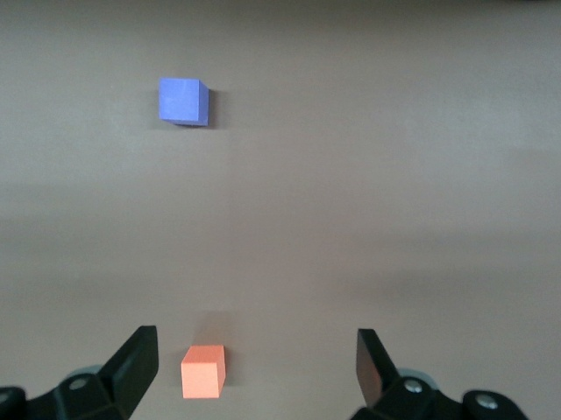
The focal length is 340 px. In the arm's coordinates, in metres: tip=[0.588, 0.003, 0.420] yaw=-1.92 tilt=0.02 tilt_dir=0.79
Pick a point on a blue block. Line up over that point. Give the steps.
Blue block: at (184, 96)
Where the gripper would land: (279, 220)
Error right in the image: about -0.137 m
Error up in the image: about 0.195 m
Image right, in the arm's axes = (cos(yaw), sin(yaw)) = (cos(-1.92), sin(-1.92)) = (-0.342, -0.940)
Image up, in the arm's axes = (-sin(yaw), cos(yaw)) = (0.940, -0.342)
Move = error right * image right + error up * image up = -0.137 * (-0.342, -0.940) + 0.195 * (0.940, -0.342) = (0.230, 0.062) m
Target = tip + move = (0.588, 0.003) + (0.230, 0.062) = (0.818, 0.065) m
Distance to move = sqrt(0.230^2 + 0.062^2) = 0.238 m
Lined up before moving (within 0.02 m)? 0.238 >= 0.02, so no
